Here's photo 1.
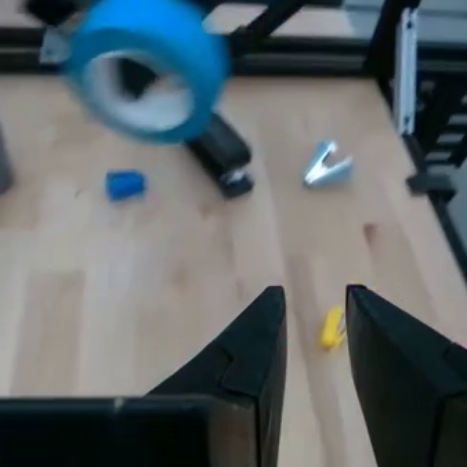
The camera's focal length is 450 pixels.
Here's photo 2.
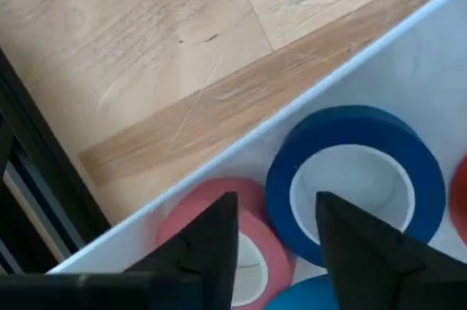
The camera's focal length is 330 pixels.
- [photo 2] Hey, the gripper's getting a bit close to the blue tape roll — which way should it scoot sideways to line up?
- Right.
